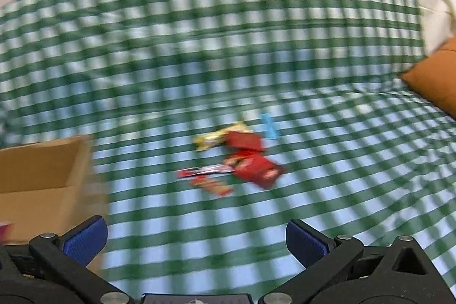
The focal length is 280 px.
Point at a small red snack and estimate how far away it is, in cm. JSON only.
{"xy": [241, 141], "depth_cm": 57.1}
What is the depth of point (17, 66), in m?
0.636
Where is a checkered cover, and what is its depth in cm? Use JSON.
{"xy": [145, 54], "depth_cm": 66.4}
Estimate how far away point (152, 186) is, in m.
0.518
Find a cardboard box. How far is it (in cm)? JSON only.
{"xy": [36, 189], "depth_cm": 49.0}
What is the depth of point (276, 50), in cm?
68.1
